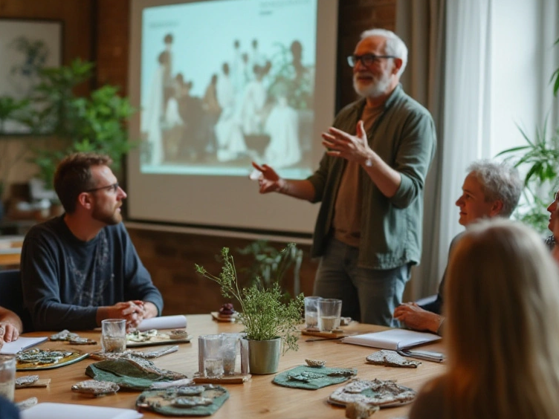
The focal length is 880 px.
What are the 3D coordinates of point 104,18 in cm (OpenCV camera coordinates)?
(-132, -144, 675)

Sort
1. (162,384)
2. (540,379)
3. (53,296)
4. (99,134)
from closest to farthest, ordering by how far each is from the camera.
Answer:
1. (540,379)
2. (162,384)
3. (53,296)
4. (99,134)

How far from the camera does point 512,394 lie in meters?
1.21

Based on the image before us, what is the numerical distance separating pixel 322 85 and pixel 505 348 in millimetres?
3820

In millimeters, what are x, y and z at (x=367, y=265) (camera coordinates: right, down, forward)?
(352, 224, 3519)

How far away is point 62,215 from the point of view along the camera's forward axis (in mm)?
3162

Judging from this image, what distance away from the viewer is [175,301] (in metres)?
6.15

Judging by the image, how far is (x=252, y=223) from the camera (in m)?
5.42

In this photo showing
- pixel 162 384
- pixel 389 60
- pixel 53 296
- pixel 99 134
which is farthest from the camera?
pixel 99 134

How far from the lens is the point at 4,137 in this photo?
6670 millimetres

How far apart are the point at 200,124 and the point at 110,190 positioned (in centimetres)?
269

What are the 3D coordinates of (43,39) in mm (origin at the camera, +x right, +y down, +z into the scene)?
(-1790, -1288, 6787)

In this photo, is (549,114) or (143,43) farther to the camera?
(143,43)

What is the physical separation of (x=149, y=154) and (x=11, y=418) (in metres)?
4.96

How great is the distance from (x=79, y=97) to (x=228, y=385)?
16.6ft

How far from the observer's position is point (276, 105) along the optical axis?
5.25m

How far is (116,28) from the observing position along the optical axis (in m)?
6.62

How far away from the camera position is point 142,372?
213 cm

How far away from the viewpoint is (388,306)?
3549 millimetres

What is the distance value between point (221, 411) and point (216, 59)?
4017 mm

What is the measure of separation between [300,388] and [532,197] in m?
2.70

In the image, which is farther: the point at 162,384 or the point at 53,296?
the point at 53,296

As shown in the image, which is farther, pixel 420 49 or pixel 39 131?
pixel 39 131
